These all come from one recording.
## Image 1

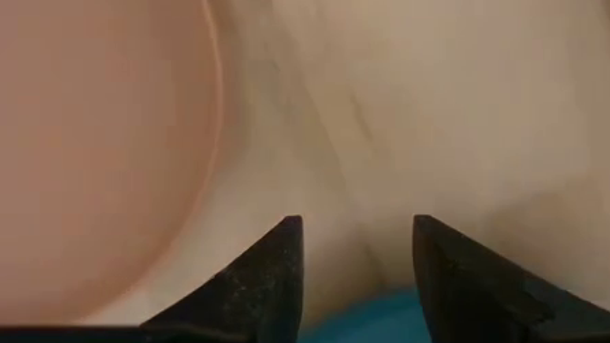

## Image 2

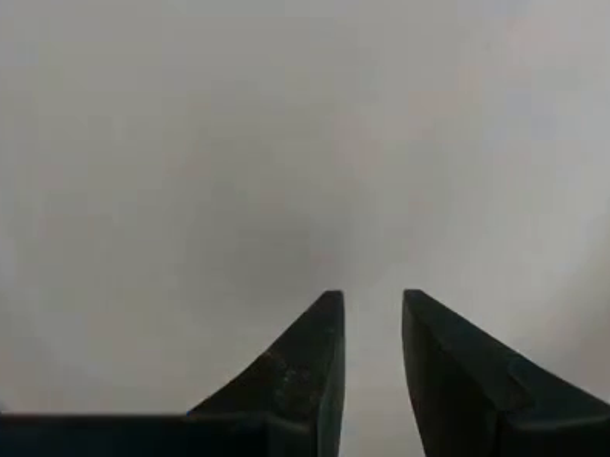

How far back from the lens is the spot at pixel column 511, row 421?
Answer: 2.3 inches.
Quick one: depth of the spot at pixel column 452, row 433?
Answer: 3.1 inches.
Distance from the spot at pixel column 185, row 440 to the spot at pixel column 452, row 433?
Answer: 2.2 inches.
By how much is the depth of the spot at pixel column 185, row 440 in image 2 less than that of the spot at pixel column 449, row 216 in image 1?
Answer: 5.4 inches.
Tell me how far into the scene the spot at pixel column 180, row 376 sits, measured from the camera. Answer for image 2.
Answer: 6.0 inches.
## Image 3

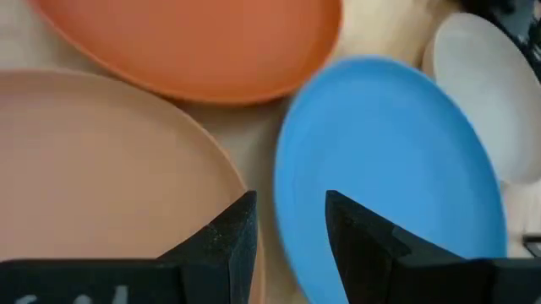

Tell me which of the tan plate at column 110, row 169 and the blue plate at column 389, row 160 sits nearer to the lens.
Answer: The tan plate.
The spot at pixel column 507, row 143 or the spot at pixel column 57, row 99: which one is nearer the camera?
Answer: The spot at pixel column 57, row 99.
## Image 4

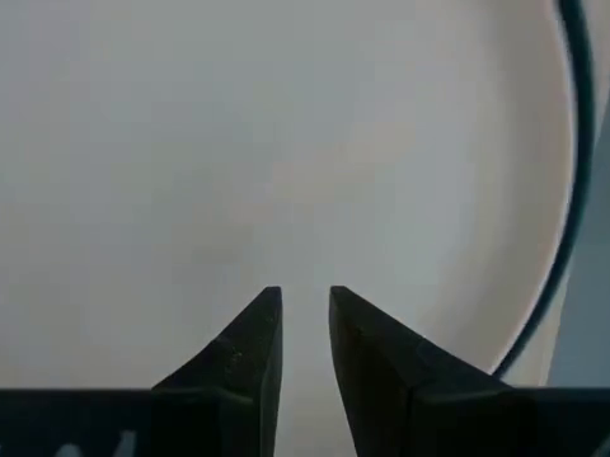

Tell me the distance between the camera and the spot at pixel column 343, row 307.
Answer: 3.7 inches.
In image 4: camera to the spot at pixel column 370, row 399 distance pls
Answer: 3.1 inches.
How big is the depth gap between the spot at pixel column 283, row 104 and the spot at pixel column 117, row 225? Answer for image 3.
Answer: 2.3 inches.
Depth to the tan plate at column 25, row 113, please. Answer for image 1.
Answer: 6.5 inches.
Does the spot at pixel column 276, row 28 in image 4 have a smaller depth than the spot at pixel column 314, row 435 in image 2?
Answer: No.
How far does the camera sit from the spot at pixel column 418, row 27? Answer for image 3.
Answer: 11.3 inches.
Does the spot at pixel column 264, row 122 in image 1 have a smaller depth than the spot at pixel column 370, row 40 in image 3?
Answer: Yes.
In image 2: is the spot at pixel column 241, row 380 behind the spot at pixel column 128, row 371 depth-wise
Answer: No.
